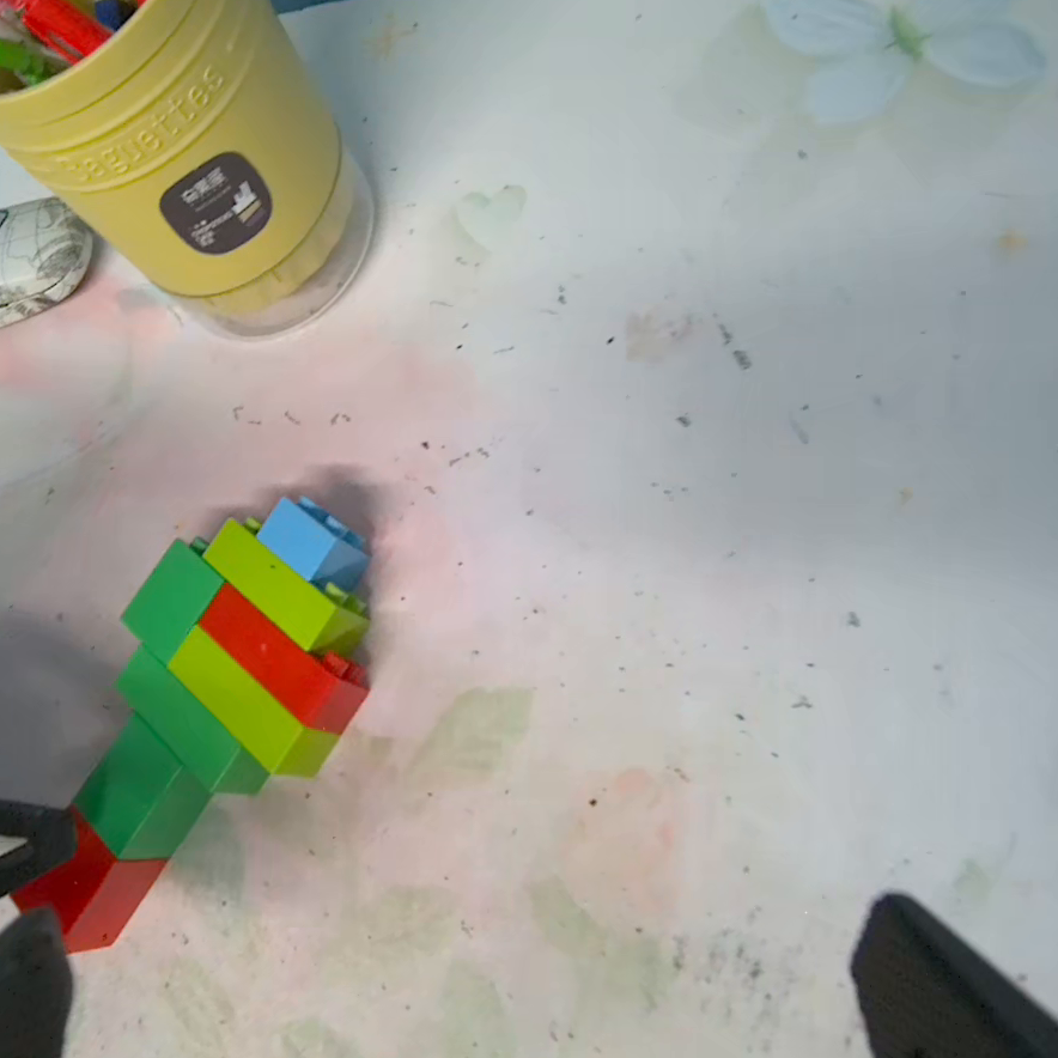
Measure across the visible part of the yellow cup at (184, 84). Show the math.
Real span ~ 11.0 cm
Endpoints: (26, 171), (285, 30)
Span in the image = sqrt((285 - 26)**2 + (171 - 30)**2) = 295 px
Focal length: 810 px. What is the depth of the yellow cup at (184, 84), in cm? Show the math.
Distance from the camera = focal length * real span / span in the image = 810 * 11.0 / 295 = 30.2 cm
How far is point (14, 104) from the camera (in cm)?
27.1
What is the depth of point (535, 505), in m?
0.332
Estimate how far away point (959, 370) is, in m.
0.300
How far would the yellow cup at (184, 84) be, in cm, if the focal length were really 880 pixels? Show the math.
Distance from the camera = focal length * real span / span in the image = 880 * 11.0 / 295 = 32.8 cm
